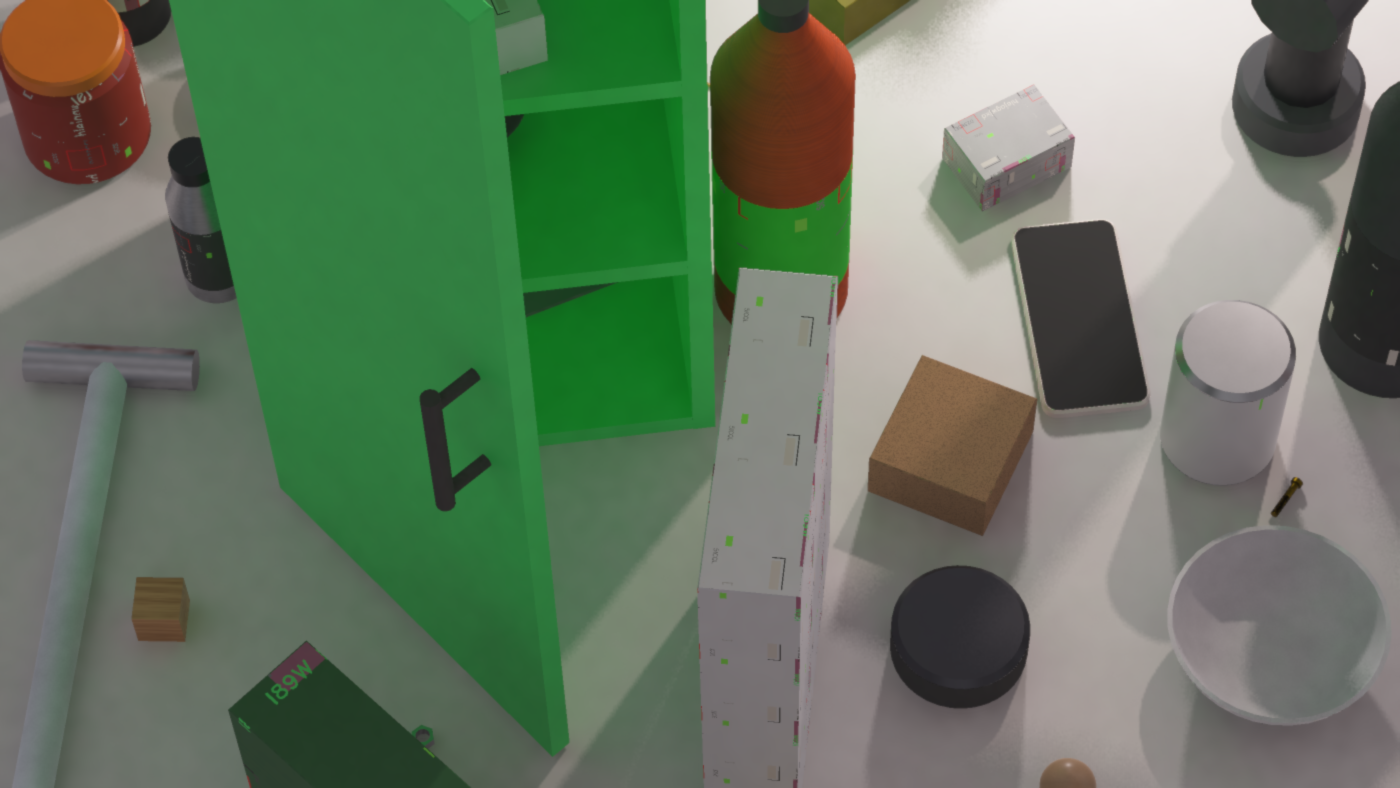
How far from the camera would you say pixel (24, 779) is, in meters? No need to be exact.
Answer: I'd say 2.2m.
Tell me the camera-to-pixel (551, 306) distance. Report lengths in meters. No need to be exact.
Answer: Maybe 2.4m.
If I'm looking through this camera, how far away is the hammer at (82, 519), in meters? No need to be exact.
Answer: Approximately 2.3m.
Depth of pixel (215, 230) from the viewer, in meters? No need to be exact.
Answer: It's about 2.3m away.
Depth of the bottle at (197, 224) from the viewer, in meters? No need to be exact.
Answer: Roughly 2.3m.
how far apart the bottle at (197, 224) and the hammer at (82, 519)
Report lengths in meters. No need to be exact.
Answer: Estimated: 0.2m.
